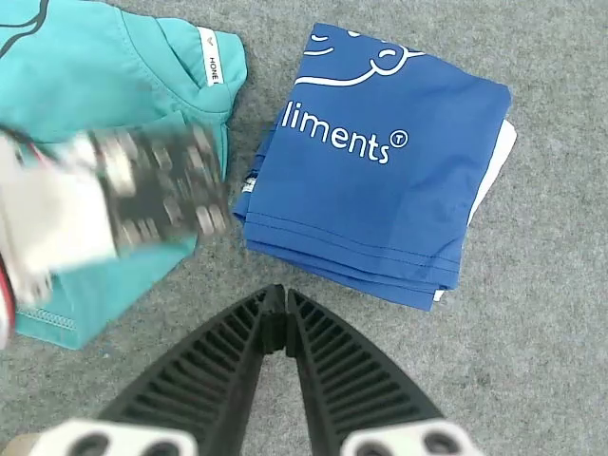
Q1. between the spot at 484,80 and the teal shirt @ 85,66 which is further from camera
Options: the spot at 484,80 | the teal shirt @ 85,66
A1. the spot at 484,80

Q2. distance camera the blue shirt @ 380,162
Options: 23 inches | 11 inches
A2. 11 inches

Q3. Is the spot at 568,247 nearer the camera than the spot at 256,191, or is it the reverse?
Options: the spot at 568,247 | the spot at 256,191
A3. the spot at 256,191

Q4. How distant is the blue shirt @ 380,162 from the teal shirt @ 85,66?
Options: 3 inches | 7 inches | 5 inches
A4. 7 inches

Q5. Give the depth of the spot at 517,248 relative to the camera.
Options: 22 inches | 14 inches | 33 inches | 10 inches
A5. 14 inches

Q6. From where this photo was taken, how far away is the spot at 125,71?
Options: 21 inches | 10 inches
A6. 10 inches

Q7. What depth does the camera see the spot at 105,272 at?
Options: 39 inches | 25 inches | 16 inches | 10 inches
A7. 10 inches

